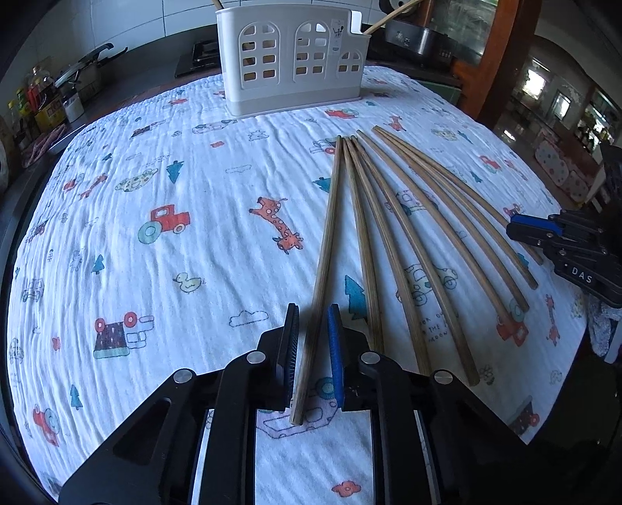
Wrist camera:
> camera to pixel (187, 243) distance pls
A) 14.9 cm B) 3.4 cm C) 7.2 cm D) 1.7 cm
A)
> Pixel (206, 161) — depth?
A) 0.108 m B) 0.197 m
B)
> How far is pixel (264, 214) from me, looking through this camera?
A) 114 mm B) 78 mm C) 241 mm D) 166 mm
D)
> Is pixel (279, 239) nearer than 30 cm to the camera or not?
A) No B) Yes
B)
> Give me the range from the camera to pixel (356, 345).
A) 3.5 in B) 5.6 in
A)
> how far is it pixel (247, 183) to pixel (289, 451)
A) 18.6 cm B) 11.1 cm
A)
